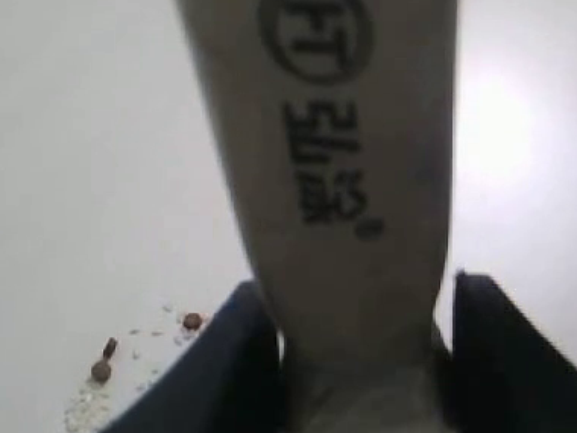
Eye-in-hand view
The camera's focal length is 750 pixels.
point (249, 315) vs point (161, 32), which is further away point (161, 32)
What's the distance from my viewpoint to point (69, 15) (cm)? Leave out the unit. 46.4
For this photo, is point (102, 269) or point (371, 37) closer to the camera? point (371, 37)
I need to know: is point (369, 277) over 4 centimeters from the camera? Yes
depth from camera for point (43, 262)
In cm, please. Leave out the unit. 34.3
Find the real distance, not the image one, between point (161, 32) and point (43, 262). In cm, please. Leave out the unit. 18.3
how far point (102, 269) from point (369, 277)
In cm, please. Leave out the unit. 27.1
